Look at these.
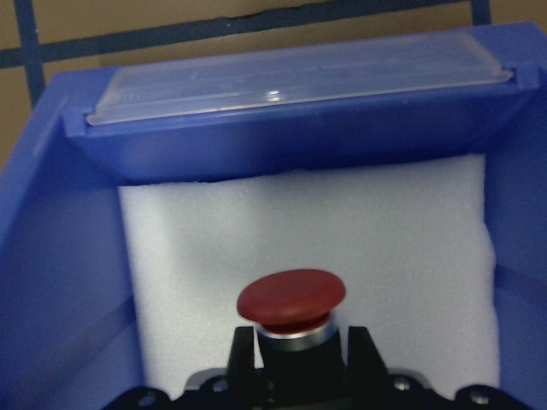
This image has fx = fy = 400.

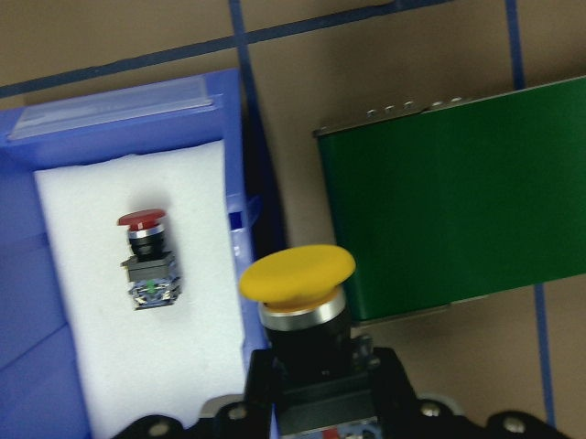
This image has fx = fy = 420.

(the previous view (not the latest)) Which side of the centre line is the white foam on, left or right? right
